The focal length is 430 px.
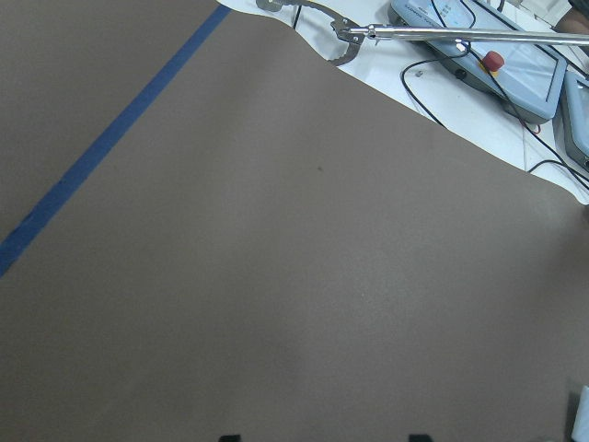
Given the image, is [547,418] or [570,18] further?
[570,18]

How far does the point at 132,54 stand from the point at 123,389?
21.1 centimetres

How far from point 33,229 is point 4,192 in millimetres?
25

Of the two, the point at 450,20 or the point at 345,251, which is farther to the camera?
the point at 450,20

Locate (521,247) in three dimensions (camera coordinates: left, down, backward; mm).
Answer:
(-175, 18, -330)

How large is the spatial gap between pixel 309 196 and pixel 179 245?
9.2cm

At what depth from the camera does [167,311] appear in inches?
8.11

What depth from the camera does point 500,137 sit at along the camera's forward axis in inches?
23.94

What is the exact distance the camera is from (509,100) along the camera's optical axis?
2.046 ft

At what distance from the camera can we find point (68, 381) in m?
0.18

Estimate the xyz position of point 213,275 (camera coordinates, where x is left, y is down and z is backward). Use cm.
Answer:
(4.2, 2.7, -22.4)

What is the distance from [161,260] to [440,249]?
0.19 meters

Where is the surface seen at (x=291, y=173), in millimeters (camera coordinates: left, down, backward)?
(2, -33, -281)

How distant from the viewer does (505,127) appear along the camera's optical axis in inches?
24.71

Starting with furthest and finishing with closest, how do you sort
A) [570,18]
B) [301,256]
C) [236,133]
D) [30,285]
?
[570,18]
[236,133]
[301,256]
[30,285]

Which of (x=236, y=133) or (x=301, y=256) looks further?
(x=236, y=133)

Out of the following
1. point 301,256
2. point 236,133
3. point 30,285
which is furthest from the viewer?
point 236,133

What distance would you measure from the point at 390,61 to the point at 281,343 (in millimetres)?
502

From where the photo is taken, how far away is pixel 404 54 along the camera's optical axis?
62.6 cm

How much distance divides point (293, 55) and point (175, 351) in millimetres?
251

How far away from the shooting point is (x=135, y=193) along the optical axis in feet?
0.76

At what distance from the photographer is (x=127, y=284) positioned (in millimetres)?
205

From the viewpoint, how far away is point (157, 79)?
0.28m
